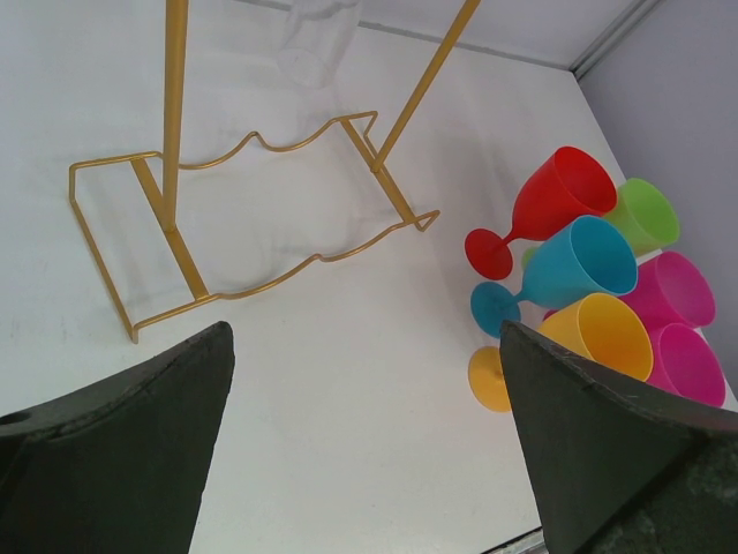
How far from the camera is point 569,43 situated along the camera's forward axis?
2.834 feet

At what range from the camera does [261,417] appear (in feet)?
1.297

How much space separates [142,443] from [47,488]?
0.026 m

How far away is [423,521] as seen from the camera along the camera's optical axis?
1.363ft

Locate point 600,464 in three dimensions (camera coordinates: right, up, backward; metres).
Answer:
(0.043, -0.036, -0.085)

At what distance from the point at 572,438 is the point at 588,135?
2.842ft

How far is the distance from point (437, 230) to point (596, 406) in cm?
49.6

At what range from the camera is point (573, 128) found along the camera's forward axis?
81.3 centimetres

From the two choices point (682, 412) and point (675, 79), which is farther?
point (675, 79)

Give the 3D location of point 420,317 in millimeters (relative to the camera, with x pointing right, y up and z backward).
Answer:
(54, -45, -507)

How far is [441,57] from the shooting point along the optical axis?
1.262 feet

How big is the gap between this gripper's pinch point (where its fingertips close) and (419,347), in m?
0.349

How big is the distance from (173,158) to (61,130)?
20.8cm

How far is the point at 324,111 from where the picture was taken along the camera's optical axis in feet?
1.896

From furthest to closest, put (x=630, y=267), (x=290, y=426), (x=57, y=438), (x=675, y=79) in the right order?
(x=675, y=79)
(x=630, y=267)
(x=290, y=426)
(x=57, y=438)

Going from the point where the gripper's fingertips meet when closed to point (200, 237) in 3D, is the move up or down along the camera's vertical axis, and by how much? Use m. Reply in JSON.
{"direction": "up", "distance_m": 0.058}

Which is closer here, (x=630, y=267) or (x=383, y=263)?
(x=630, y=267)

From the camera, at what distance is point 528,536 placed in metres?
0.453

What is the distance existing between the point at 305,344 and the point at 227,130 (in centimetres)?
25.8

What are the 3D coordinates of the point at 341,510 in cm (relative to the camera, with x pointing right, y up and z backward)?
(-2.7, -20.4, -39.1)

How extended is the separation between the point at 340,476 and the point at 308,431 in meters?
0.049

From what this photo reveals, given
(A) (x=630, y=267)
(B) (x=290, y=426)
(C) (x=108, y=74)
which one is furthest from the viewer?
(C) (x=108, y=74)

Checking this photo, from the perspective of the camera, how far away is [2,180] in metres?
0.387

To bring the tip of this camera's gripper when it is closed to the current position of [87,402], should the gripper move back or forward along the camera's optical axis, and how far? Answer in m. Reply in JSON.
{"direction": "back", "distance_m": 0.066}

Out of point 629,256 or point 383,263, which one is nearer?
point 629,256

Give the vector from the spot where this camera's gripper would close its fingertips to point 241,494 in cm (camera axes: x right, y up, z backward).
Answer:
(-10.5, -15.9, -21.5)

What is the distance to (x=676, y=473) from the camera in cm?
6.4
